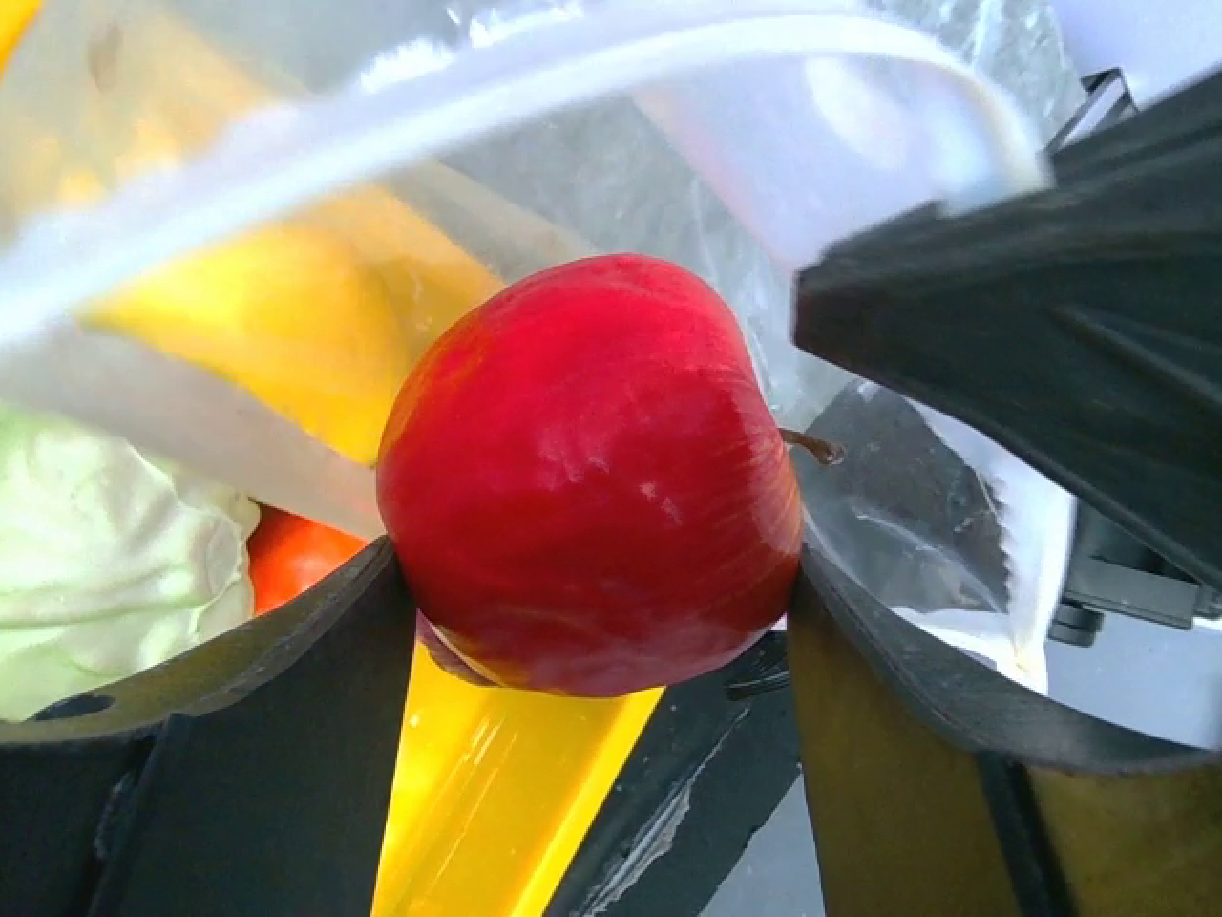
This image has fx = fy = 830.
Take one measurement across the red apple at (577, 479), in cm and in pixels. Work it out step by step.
Real span ≈ 7.0 cm
Edge pixels: (457, 323), (721, 667)
Span in pixels = sqrt((721 - 457)^2 + (667 - 323)^2) = 434 px
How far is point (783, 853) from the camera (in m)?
0.39
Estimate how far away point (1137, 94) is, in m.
0.48
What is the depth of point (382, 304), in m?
0.23
